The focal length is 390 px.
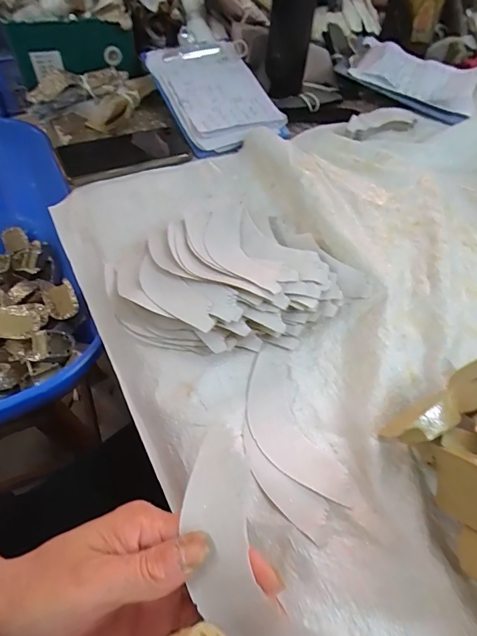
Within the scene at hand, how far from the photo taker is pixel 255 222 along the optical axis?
38.7cm

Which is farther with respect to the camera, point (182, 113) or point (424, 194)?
point (182, 113)

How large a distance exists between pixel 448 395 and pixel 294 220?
0.24 meters

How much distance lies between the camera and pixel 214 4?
0.64 meters

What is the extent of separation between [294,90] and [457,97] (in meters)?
0.27

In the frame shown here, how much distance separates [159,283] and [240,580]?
23.4 centimetres

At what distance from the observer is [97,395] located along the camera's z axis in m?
1.05

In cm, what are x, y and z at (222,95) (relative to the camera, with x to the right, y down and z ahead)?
(-2.5, -34.3, 59.4)

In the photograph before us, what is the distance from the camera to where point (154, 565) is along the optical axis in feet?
0.55

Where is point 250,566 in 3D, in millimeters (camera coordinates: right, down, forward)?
(5, 107, 166)

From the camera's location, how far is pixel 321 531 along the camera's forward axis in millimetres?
253

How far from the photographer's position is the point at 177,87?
560 mm

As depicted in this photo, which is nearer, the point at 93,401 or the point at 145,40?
the point at 145,40

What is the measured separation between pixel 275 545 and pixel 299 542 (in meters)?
0.02

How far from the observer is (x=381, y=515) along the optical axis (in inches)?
10.25

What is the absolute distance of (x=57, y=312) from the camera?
545 millimetres

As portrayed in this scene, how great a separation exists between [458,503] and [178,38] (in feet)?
2.37

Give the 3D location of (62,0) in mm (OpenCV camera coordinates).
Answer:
(-257, -464, 564)

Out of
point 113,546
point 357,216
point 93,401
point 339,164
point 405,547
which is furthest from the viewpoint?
point 93,401

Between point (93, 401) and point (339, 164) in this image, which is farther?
point (93, 401)

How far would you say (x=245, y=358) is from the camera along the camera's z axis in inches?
13.18

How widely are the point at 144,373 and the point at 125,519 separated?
6.41 inches

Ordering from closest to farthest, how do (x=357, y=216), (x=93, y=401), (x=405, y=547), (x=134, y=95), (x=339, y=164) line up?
1. (x=405, y=547)
2. (x=357, y=216)
3. (x=339, y=164)
4. (x=134, y=95)
5. (x=93, y=401)
